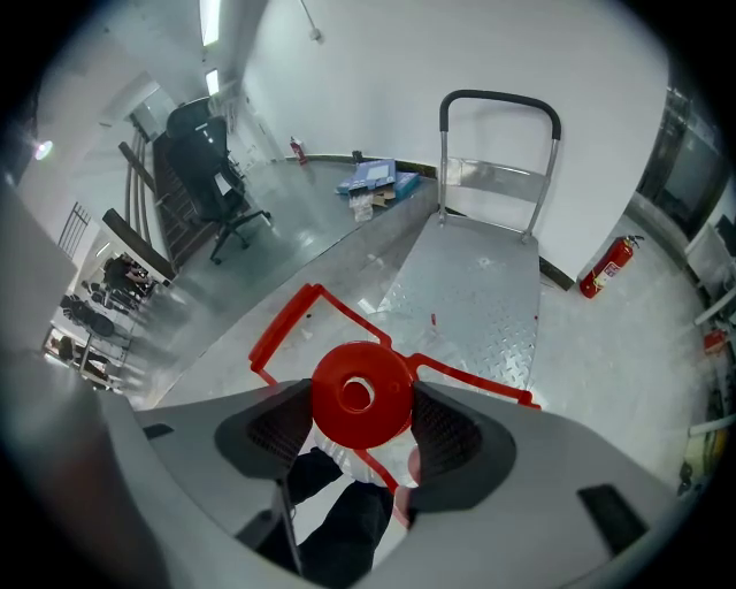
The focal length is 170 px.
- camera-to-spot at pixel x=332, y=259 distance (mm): 916
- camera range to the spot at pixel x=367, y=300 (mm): 971
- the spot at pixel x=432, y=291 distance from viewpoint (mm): 704
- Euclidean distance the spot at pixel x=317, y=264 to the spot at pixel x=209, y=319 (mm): 783
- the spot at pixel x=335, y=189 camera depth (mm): 1290
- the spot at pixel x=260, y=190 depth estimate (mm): 2071
